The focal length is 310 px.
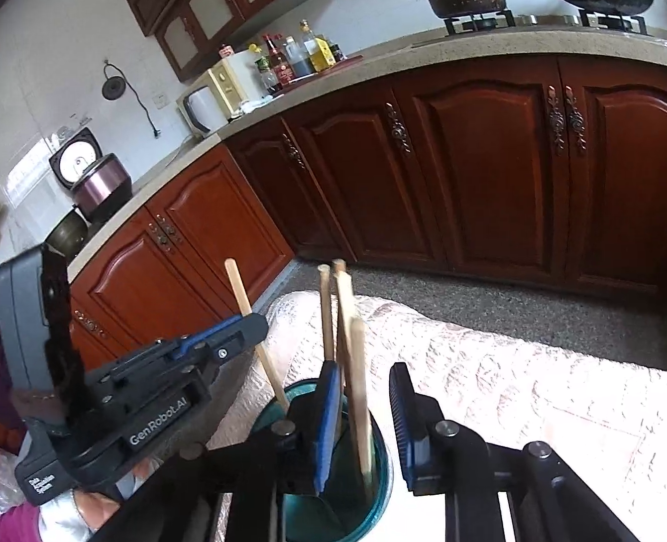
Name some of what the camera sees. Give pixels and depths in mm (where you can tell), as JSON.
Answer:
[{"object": "table cloth", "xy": [530, 387], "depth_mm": 203}, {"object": "teal glass cup", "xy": [381, 487]}, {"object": "chopstick", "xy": [360, 387], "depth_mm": 115}]

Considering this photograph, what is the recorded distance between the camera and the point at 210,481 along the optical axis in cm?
6.5

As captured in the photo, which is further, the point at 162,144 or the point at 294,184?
the point at 162,144

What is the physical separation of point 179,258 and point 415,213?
880mm

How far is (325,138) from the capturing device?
2.876ft

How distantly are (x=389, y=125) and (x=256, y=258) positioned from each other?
869mm

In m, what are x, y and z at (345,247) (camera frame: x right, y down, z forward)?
(0.047, -0.097, 1.244)

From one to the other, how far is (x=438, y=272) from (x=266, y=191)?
0.77 metres

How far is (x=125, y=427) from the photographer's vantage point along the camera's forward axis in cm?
8.6

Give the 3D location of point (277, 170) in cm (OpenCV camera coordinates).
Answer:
(-21.9, -38.1, 111.3)

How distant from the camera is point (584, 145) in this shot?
44.9 centimetres

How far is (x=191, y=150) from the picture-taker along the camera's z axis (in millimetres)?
1047

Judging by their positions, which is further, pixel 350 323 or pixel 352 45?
pixel 352 45

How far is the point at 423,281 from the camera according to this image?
1.12 m

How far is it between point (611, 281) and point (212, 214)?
1.42 meters

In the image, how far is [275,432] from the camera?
81 millimetres

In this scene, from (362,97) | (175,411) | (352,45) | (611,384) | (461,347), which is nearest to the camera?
(175,411)

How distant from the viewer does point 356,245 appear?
3.923ft
